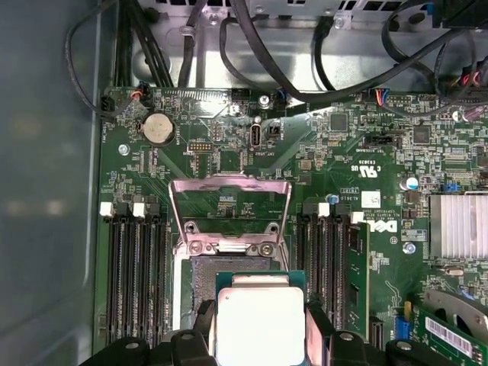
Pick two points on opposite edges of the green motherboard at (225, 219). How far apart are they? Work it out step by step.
Real size ≈ 22.1 cm
Endpoints: (100, 219), (429, 219)
Size in pixels = 429 - 100 = 329 px
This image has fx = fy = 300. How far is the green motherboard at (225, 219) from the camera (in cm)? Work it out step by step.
Distance = focal length × real size / size in pixels = 300 × 22.1 / 329 = 20.2 cm
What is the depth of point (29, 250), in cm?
14.1
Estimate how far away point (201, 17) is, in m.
0.22
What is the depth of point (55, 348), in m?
0.16
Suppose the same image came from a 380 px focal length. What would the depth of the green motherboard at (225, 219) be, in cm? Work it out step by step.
Distance = focal length × real size / size in pixels = 380 × 22.1 / 329 = 25.5 cm
